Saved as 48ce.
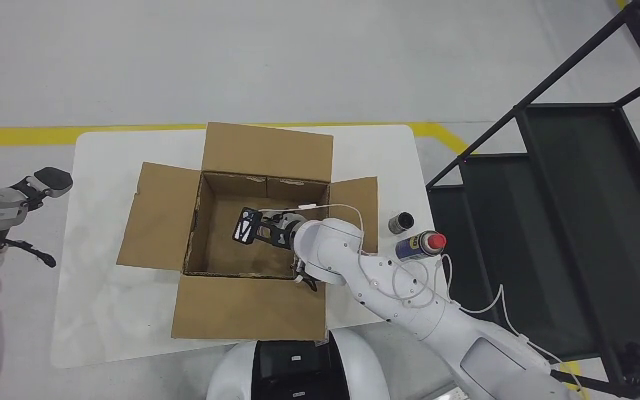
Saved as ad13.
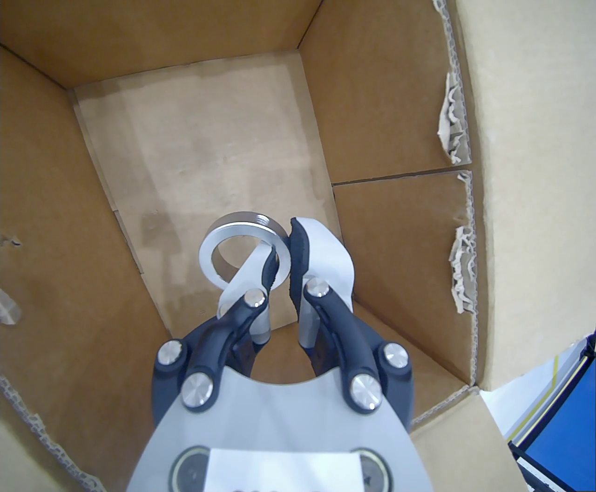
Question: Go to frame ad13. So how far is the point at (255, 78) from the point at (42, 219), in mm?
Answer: Estimated: 206mm.

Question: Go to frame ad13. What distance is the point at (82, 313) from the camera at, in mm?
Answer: About 129mm from the camera.

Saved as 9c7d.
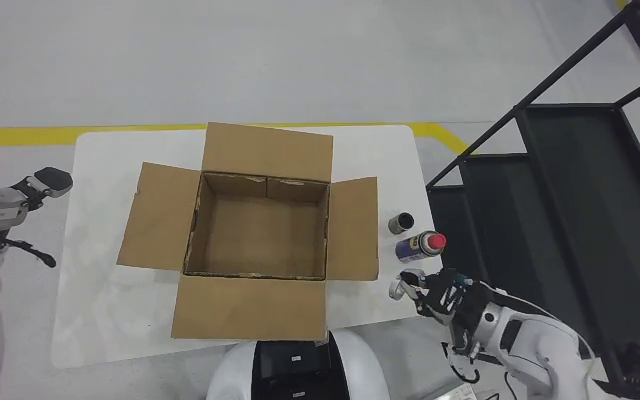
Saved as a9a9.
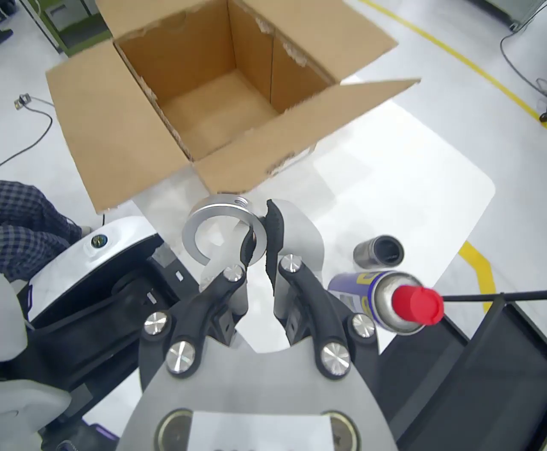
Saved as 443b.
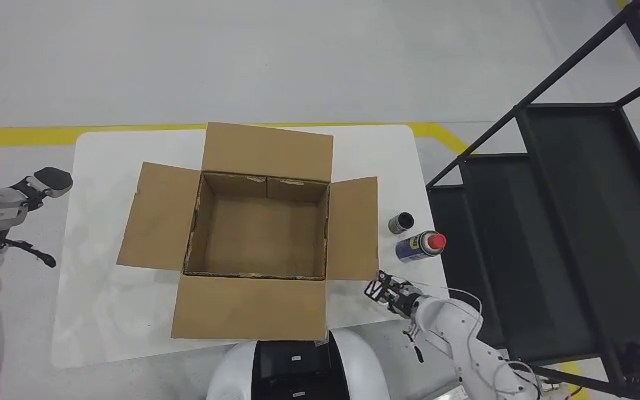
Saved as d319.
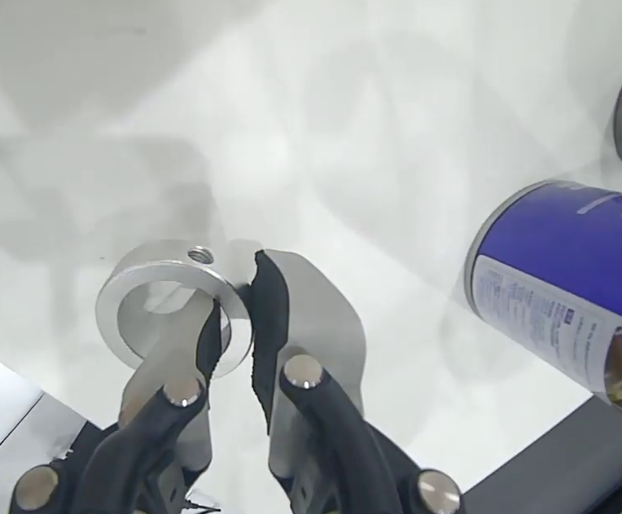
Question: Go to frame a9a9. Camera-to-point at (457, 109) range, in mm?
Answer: Close to 1268mm.

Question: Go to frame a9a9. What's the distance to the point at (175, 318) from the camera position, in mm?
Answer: Roughly 74mm from the viewpoint.

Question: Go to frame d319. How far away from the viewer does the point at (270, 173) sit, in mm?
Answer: Close to 134mm.

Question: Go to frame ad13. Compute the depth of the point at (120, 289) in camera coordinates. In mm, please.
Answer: The point at (120, 289) sits about 179mm away.

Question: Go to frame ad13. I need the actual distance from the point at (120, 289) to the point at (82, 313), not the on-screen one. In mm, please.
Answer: Somewhere around 52mm.

